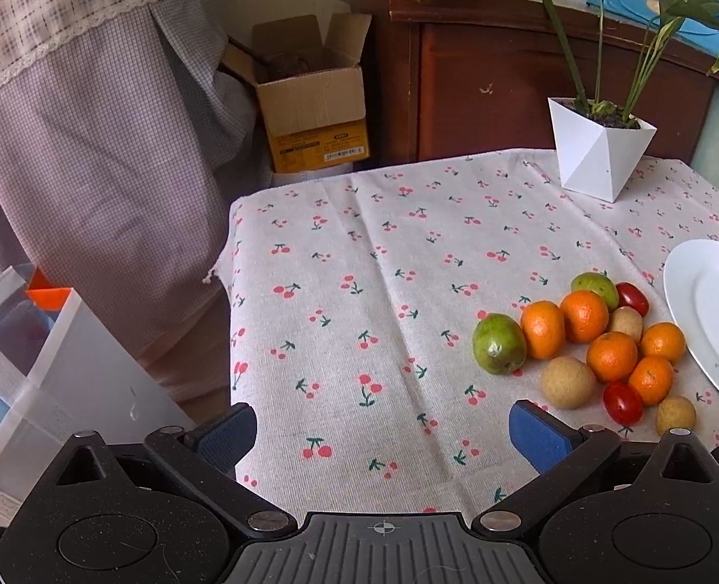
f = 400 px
Which object has the greater depth, pixel (592, 475) or pixel (242, 321)?
=> pixel (242, 321)
How far are pixel (242, 321) and pixel (410, 479) from each other, in centimeters?
=> 14.0
What is the Euclidean distance between pixel (592, 475) and pixel (303, 295), in centimeters?
=> 20.8
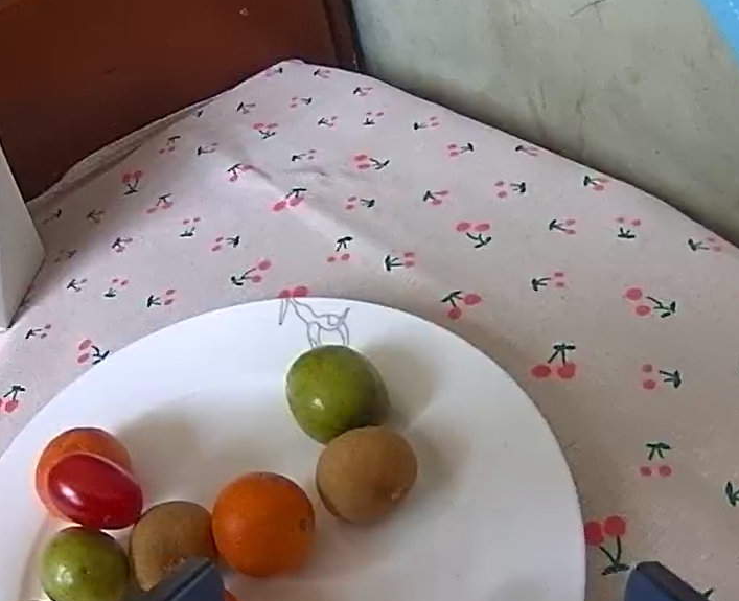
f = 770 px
Which object has the greater depth, pixel (212, 70) or pixel (248, 308)?
=> pixel (212, 70)
How far are pixel (212, 70) and pixel (239, 363) from each other, in centimeters?
=> 24.4
What is the Euclidean distance between pixel (581, 178) and pixel (295, 235), in centimeters?
=> 12.4
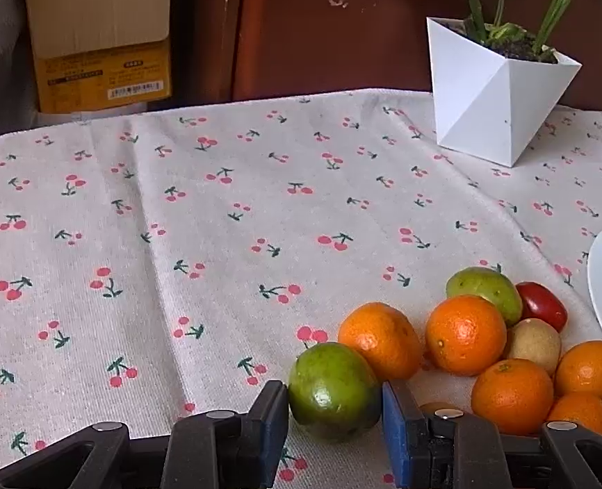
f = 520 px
Which object has the greater depth, pixel (517, 404) or pixel (269, 14)?
=> pixel (269, 14)
How far are pixel (245, 71) and pixel (468, 9) from each other, in centimeters?
=> 17.8
What is the Euclidean distance between pixel (381, 224) and pixel (517, 404), in centimeters?
=> 12.9
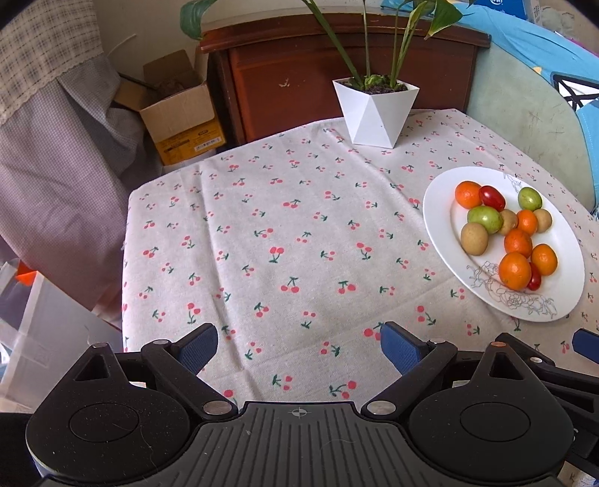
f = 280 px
Which object has the greater depth, pixel (395, 122) or pixel (289, 281)?
=> pixel (395, 122)
How far are pixel (289, 281) and pixel (371, 366) from each other, in centimeters?
=> 9.3
What is the Euclidean distance between pixel (453, 78) and pixel (462, 472), in centimeters?
=> 56.1
